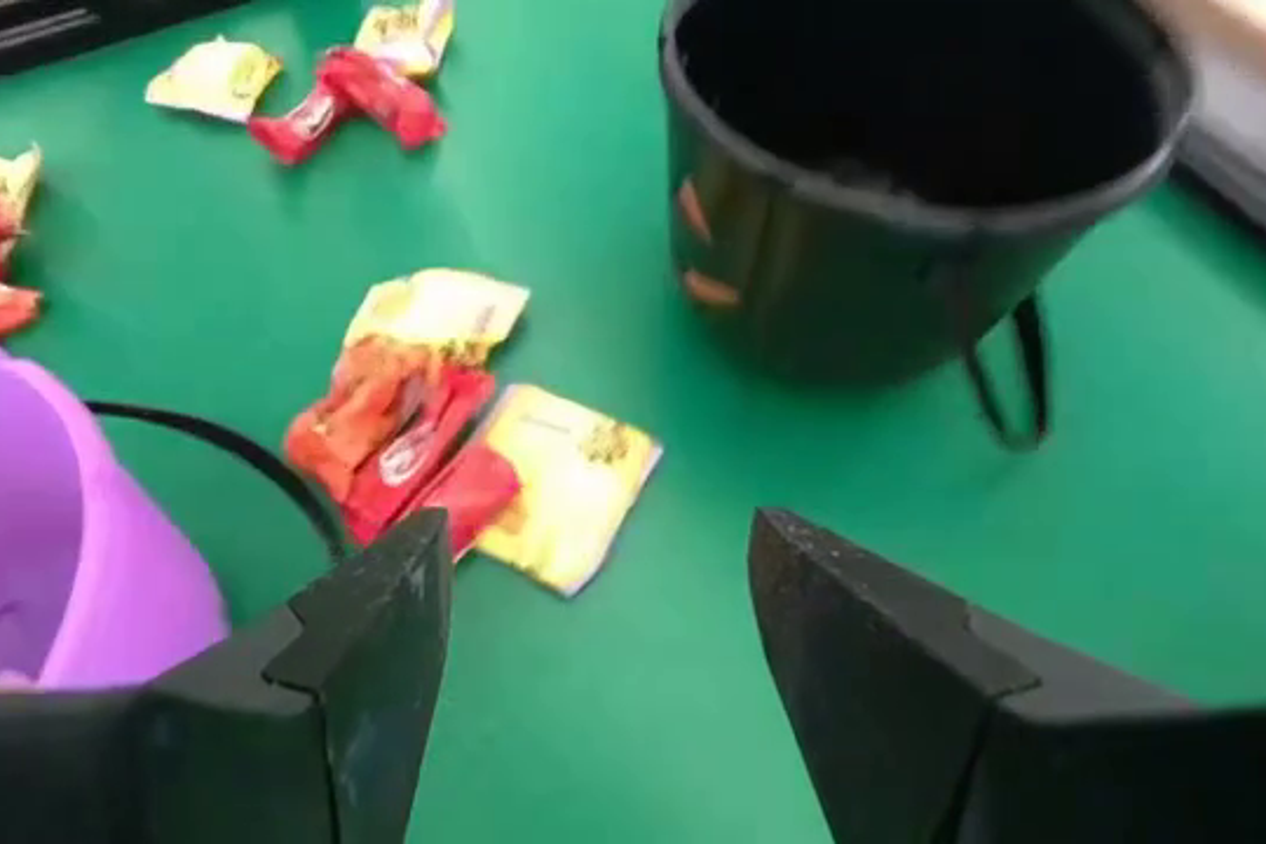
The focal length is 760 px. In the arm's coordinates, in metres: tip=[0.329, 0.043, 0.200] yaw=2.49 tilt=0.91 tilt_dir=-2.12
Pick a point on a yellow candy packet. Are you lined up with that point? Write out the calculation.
Yellow candy packet: at (446, 308)
Spot straight below the gripper: (627, 747)
Gap right in the picture ≈ -0.076 m
Gap up in the picture ≈ 0.196 m
Picture right, in the arm's axes = (cos(yaw), sin(yaw)) = (cos(2.49), sin(2.49)) = (-0.795, 0.606)
Picture up, in the arm's axes = (-sin(yaw), cos(yaw)) = (-0.606, -0.795)
Move = gap right × picture right + gap up × picture up = -0.076 × (-0.795, 0.606) + 0.196 × (-0.606, -0.795) = (-0.058, -0.202) m
Goal = tip + move = (0.329, 0.043) + (-0.058, -0.202) = (0.271, -0.159) m
Distance to move = √((-0.058)² + (-0.202)²) = 0.210 m
Lined up (within 0.02 m)? 0.210 ≥ 0.02, so no
